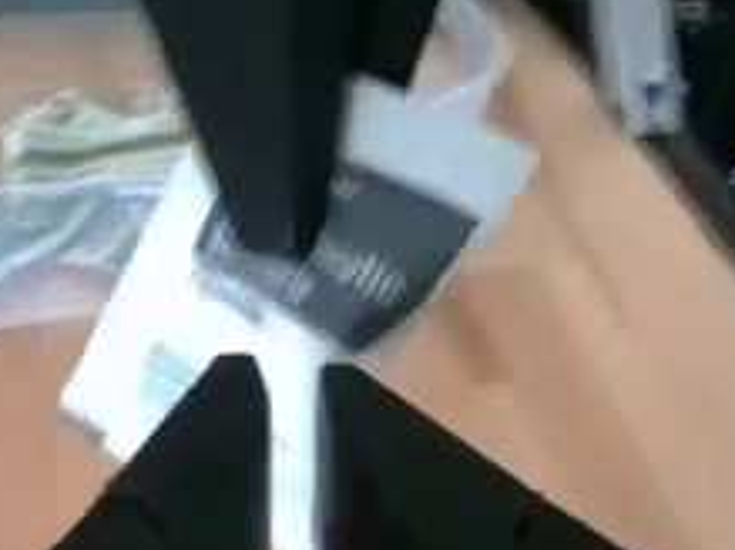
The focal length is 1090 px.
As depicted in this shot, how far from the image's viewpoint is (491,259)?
36.7 centimetres

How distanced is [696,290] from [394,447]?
0.998ft

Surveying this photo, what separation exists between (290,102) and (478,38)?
0.668 ft

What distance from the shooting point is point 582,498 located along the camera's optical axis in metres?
0.301

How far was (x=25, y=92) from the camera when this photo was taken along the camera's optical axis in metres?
0.389

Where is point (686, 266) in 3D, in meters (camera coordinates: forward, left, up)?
(0.381, -0.103, 0.003)

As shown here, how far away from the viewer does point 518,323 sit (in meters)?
0.346

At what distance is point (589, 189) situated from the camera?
405 mm

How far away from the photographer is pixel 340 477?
9.2 centimetres

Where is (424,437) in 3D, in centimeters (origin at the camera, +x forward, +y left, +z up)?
(9.0, -0.4, -1.3)

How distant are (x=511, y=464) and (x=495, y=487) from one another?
0.229 meters

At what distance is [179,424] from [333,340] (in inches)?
1.77

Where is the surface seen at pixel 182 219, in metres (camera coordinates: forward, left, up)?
(0.142, 0.025, 0.007)

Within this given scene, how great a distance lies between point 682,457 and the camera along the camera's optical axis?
1.042 feet

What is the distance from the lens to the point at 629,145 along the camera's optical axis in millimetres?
430

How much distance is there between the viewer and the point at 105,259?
0.308 metres

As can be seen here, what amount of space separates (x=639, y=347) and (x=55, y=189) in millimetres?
183
